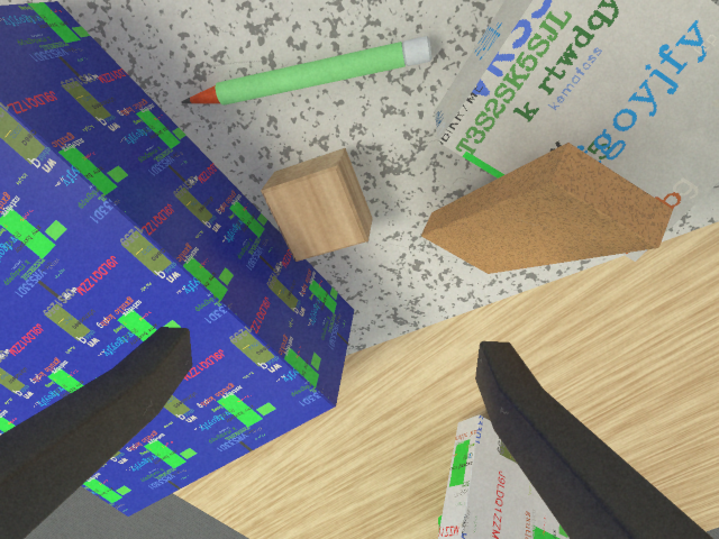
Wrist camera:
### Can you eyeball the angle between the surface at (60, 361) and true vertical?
90°

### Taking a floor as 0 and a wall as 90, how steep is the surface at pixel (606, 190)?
41°

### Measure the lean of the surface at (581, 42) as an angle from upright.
90°

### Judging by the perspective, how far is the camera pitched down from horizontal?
58°

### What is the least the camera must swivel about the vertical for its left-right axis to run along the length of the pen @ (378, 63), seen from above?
12°

